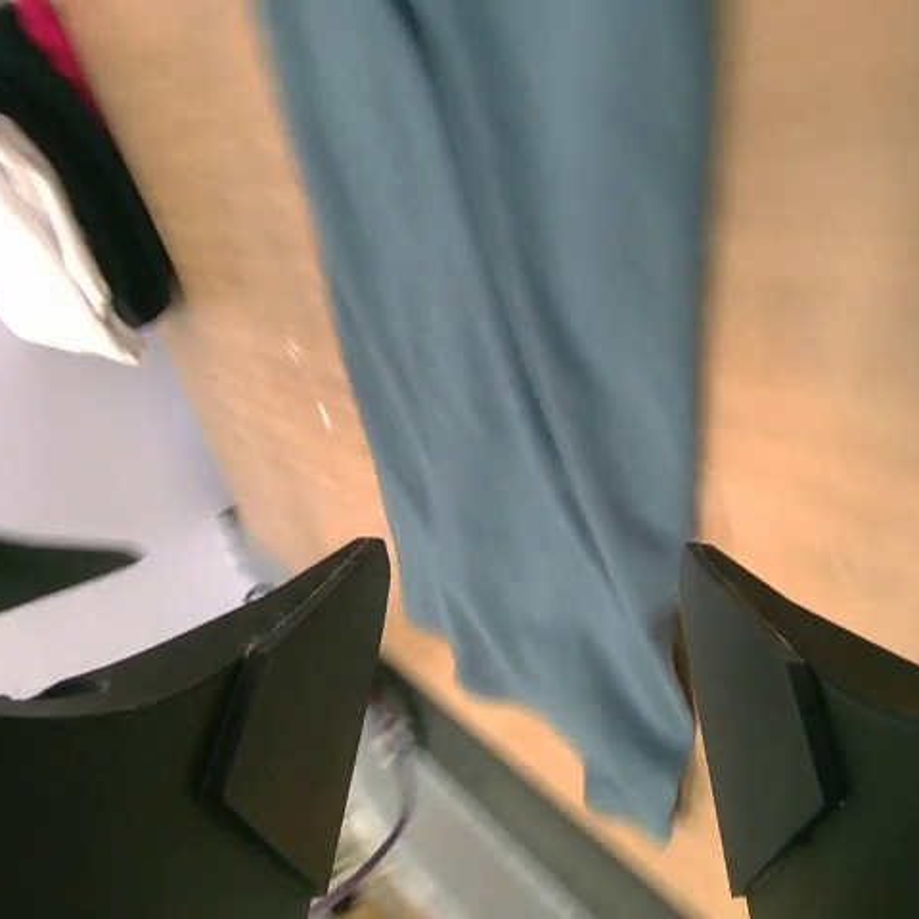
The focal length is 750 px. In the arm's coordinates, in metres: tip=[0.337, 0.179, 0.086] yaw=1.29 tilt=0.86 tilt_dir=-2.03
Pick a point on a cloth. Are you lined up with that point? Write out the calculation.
Cloth: at (504, 152)
Going straight down, the gripper lands at: (766, 394)
Gap right in the image ≈ -0.100 m
Gap up in the image ≈ 0.033 m
Image right, in the arm's axes = (cos(yaw), sin(yaw)) = (cos(1.29), sin(1.29)) = (0.277, 0.961)
Image up, in the arm's axes = (-sin(yaw), cos(yaw)) = (-0.961, 0.277)
Move = gap right · image right + gap up · image up = -0.100 · (0.277, 0.961) + 0.033 · (-0.961, 0.277) = (-0.059, -0.087) m
Goal = tip + move = (0.337, 0.179) + (-0.059, -0.087) = (0.278, 0.092) m
Length of the move = √((-0.059)² + (-0.087)²) = 0.105 m
Lined up (within 0.02 m)? 0.105 ≥ 0.02, so no
